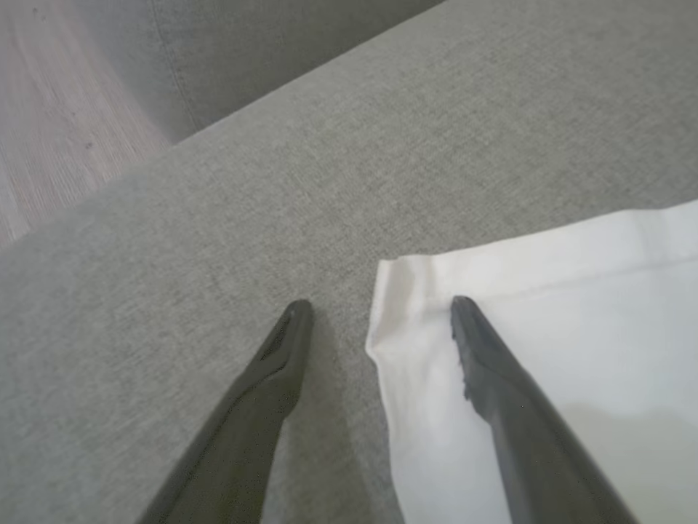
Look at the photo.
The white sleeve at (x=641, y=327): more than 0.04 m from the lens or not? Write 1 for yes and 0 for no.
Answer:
1
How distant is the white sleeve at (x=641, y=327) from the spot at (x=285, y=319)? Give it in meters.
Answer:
0.093 m.
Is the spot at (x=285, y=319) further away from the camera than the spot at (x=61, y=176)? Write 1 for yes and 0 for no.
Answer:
0
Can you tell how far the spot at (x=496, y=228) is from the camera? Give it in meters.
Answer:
0.104 m.
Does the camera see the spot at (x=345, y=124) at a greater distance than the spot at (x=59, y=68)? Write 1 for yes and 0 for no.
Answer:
0
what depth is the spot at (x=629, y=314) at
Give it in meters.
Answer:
0.086 m.
